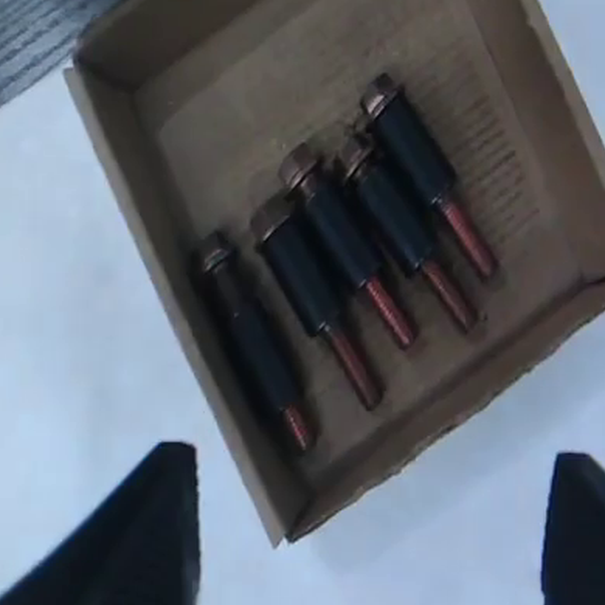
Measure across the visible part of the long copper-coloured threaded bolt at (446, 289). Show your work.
Real span ≈ 3.0 cm
Opposite edges: (426, 260), (472, 327)
Span in the image = √((472 - 426)² + (327 - 260)²) = 81 px
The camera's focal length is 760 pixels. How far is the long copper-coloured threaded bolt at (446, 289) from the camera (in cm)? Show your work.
Distance = focal length × real span / span in the image = 760 × 3.0 / 81 = 28.1 cm
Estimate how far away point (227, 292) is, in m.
0.289
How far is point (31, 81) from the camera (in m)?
0.295
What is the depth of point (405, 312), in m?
0.290
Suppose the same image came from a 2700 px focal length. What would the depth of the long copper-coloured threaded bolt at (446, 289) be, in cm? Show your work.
Distance = focal length × real span / span in the image = 2700 × 3.0 / 81 = 100.0 cm
